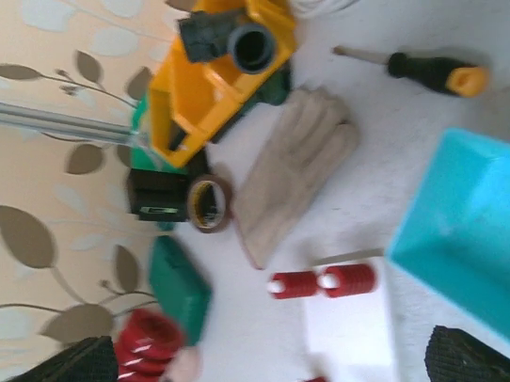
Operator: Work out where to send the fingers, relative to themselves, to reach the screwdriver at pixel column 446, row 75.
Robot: Go 0.145m right, 0.048m up and 0.249m forward.
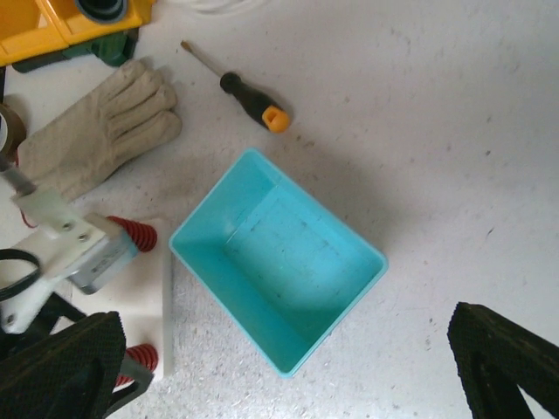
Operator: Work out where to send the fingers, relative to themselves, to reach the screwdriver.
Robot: Go 0.024m left, 0.012m up and 0.274m forward.
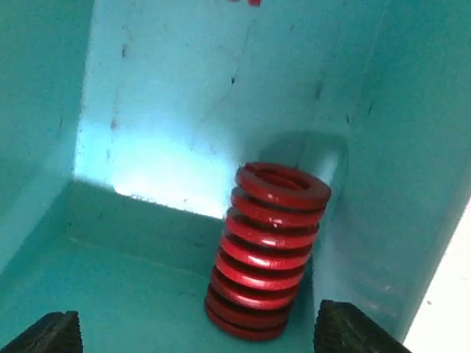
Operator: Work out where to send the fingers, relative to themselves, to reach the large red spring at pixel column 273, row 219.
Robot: Go 0.023m right, 0.005m up and 0.036m forward.
